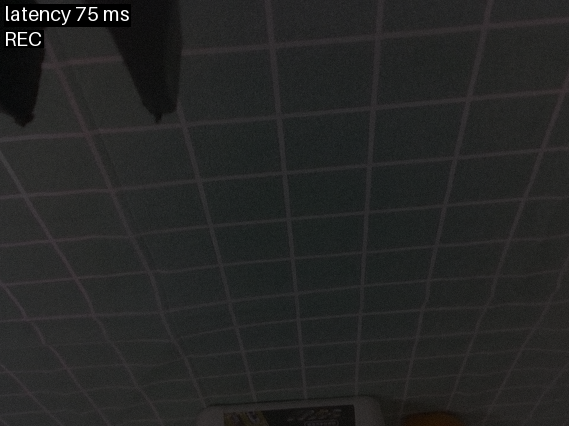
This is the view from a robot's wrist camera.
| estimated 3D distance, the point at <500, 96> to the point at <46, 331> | 34 cm |
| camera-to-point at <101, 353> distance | 43 cm |
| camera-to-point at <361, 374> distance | 49 cm |
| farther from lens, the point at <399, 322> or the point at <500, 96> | The point at <399, 322> |
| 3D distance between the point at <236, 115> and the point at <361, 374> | 31 cm |
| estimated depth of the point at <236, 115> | 27 cm |
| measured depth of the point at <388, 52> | 25 cm |
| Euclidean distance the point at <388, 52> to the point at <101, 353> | 32 cm |
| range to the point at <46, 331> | 40 cm |
